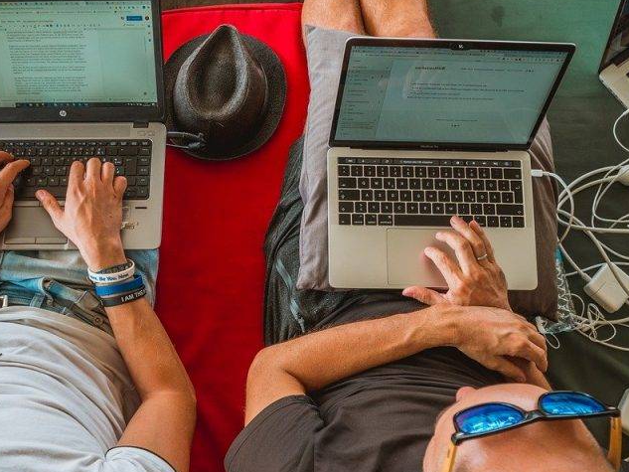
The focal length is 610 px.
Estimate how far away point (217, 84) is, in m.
1.50
